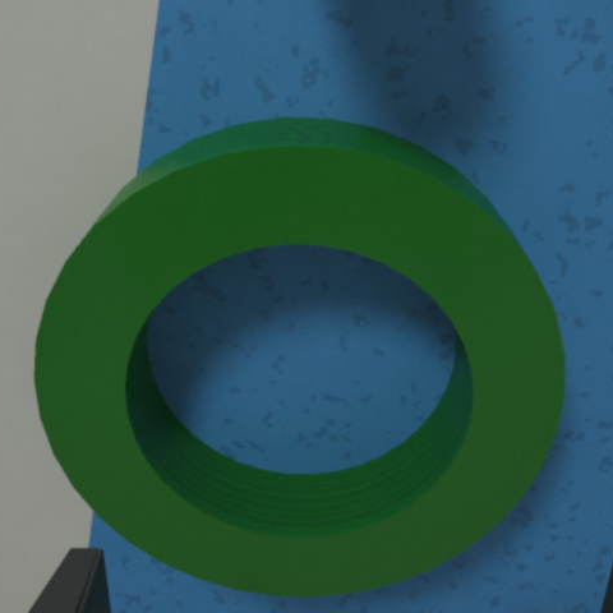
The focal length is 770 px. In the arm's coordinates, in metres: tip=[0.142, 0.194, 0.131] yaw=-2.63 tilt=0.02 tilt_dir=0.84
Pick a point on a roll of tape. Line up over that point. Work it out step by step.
Roll of tape: at (276, 511)
Spot straight below the gripper: (344, 349)
Error right in the image ≈ -0.016 m
Error up in the image ≈ -0.039 m
Image right, in the arm's axes = (cos(yaw), sin(yaw)) = (cos(-2.63), sin(-2.63)) = (-0.872, -0.490)
Image up, in the arm's axes = (-sin(yaw), cos(yaw)) = (0.490, -0.872)
Move = error right × image right + error up × image up = -0.016 × (-0.872, -0.490) + (-0.039) × (0.490, -0.872) = (-0.005, 0.042) m
Target = tip + move = (0.142, 0.194) + (-0.005, 0.042) = (0.137, 0.236) m
Length of the move = √((-0.005)² + 0.042²) = 0.042 m
Lined up before moving (within 0.02 m)? 0.042 ≥ 0.02, so no
